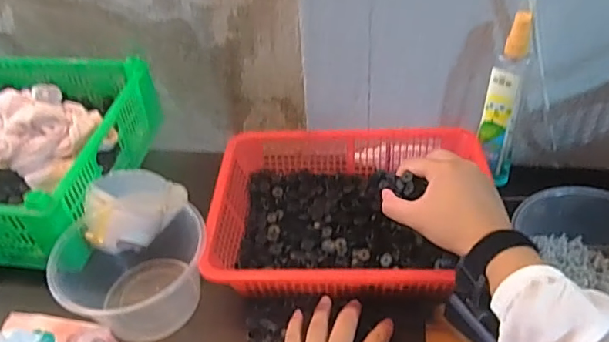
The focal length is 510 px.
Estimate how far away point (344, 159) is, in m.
0.540
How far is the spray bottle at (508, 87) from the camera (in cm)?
58.0
